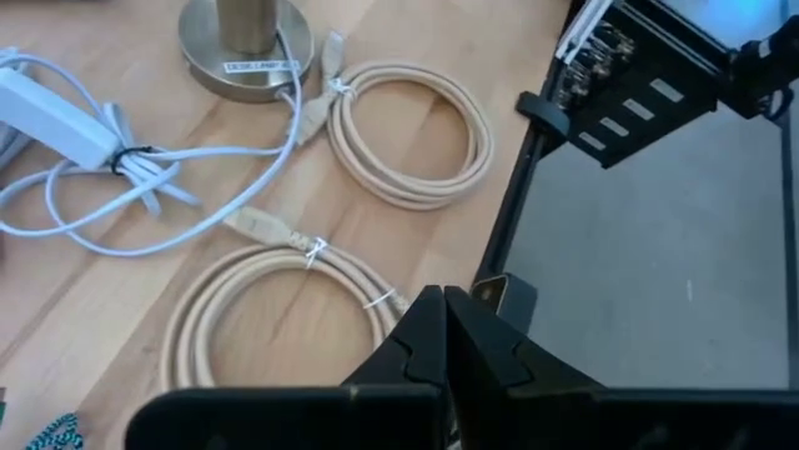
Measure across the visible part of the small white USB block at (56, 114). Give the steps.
True size ≈ 2.6 cm
Opposite edges: (41, 141), (65, 100)
Size in the image = √((65 - 41)² + (141 - 100)²) = 48 px
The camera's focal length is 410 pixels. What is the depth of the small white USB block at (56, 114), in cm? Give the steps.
Depth = focal length × true size / size in the image = 410 × 2.6 / 48 = 22.2 cm
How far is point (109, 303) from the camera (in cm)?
22.8
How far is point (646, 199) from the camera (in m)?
1.64
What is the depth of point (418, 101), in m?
0.35
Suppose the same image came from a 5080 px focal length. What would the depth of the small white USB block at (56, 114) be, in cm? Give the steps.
Depth = focal length × true size / size in the image = 5080 × 2.6 / 48 = 275.2 cm
